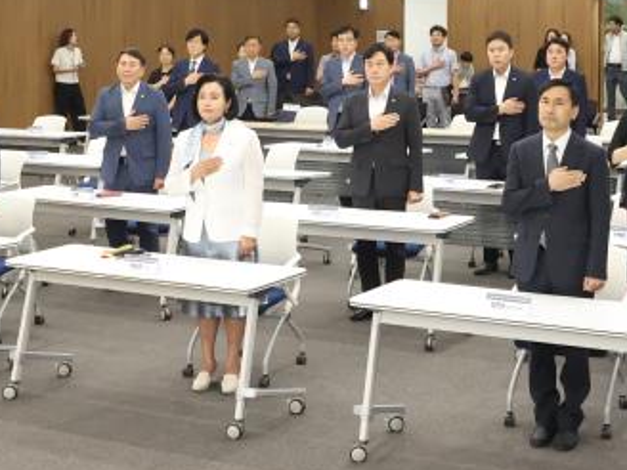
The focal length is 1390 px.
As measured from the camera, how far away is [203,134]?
20.0 ft

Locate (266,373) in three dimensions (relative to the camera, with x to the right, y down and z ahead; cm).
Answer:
(-21, 62, 624)

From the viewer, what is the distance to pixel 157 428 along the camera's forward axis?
222 inches

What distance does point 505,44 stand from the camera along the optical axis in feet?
29.2

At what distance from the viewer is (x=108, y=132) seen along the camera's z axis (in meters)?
8.56

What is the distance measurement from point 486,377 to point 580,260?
1373 millimetres

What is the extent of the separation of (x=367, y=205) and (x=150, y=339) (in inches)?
55.0

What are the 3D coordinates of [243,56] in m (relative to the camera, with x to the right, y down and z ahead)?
(-0.81, -2.08, 16.26)

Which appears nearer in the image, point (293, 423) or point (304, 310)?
point (293, 423)

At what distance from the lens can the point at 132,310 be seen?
8.05 m

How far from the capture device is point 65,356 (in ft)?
21.6

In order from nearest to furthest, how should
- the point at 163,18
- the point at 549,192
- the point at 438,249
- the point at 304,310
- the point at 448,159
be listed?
1. the point at 549,192
2. the point at 438,249
3. the point at 304,310
4. the point at 448,159
5. the point at 163,18

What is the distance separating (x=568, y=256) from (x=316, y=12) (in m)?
17.7

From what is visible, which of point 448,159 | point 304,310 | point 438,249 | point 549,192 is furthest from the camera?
point 448,159

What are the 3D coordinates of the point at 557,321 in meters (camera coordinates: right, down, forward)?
(0.81, 0.29, 4.55)

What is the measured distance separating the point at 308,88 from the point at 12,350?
42.8 ft

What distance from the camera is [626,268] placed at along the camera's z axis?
552 centimetres

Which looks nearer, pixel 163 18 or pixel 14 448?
pixel 14 448

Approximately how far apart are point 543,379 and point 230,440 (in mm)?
1244

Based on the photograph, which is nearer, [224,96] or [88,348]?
[224,96]

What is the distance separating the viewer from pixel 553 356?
5.23 m

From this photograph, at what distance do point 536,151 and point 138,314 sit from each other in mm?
3349

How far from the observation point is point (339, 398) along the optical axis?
6.06 m
